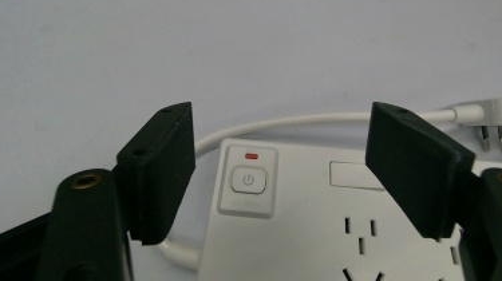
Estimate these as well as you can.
Answer down or up: on screen, which way is the power strip from the power button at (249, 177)? Return JSON.
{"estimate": "down"}
Looking at the gripper camera image, is the power button narrower than 1.6 inches? Return JSON.
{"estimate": true}
